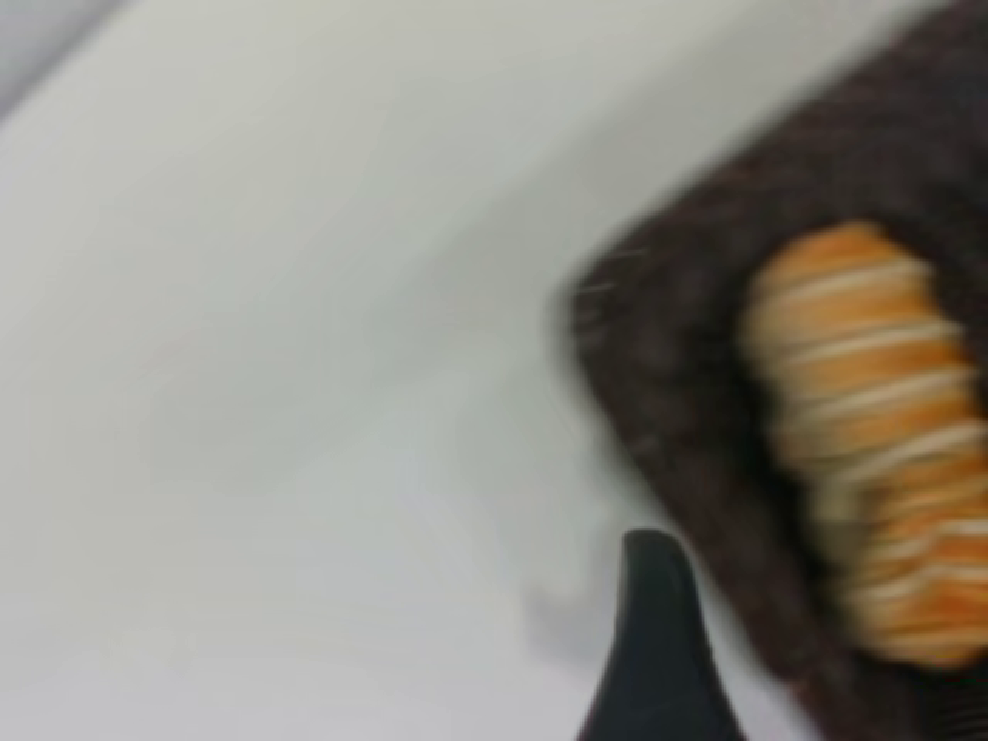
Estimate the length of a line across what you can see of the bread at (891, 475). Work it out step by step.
Physical size ≈ 14.7 cm
Edge pixels: (821, 231), (947, 668)
Size in pixels = √((947 − 821)² + (668 − 231)²) = 455 px
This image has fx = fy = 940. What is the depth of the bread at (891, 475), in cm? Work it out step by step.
Distance = focal length × physical size ÷ size in pixels = 940 × 14.7 ÷ 455 = 30.4 cm
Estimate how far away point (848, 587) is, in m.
0.306
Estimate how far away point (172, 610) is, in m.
0.424
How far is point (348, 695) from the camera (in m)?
0.403
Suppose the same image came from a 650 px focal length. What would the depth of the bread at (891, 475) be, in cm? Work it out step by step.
Distance = focal length × physical size ÷ size in pixels = 650 × 14.7 ÷ 455 = 21.0 cm
